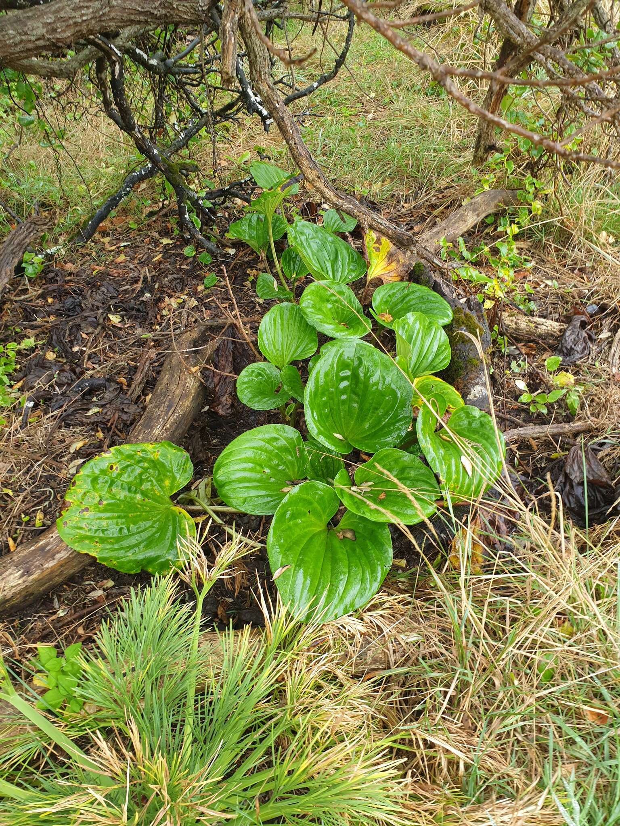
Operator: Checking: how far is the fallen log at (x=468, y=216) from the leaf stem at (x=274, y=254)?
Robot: 72.0 cm
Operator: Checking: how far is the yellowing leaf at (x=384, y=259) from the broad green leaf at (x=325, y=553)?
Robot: 82.6 cm
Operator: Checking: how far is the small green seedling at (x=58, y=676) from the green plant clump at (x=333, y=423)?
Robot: 69.1 cm
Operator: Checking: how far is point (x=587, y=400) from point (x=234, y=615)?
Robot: 100.2 cm
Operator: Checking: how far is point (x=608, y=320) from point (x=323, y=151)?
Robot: 136.4 cm
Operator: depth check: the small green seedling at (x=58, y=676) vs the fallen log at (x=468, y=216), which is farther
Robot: the fallen log
